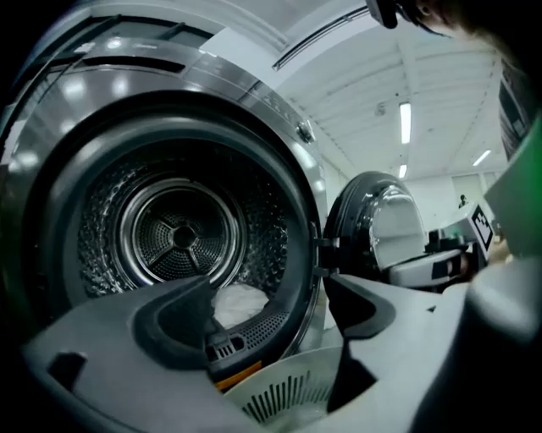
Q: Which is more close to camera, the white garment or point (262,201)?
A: white garment
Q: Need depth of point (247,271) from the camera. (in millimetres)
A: 561
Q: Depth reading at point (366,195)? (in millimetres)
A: 265
